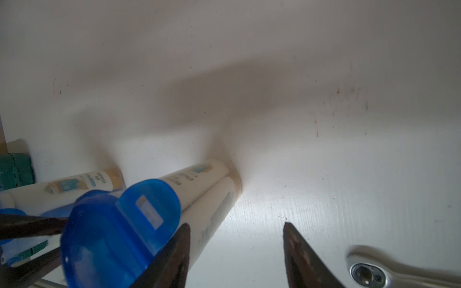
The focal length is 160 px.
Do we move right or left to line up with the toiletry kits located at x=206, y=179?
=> Left.
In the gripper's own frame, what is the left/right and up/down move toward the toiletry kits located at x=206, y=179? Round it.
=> Left: 0.03 m / down: 0.02 m.
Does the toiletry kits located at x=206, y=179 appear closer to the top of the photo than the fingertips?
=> Yes.
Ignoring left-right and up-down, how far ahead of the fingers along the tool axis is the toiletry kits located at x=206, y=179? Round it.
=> Approximately 0.07 m.
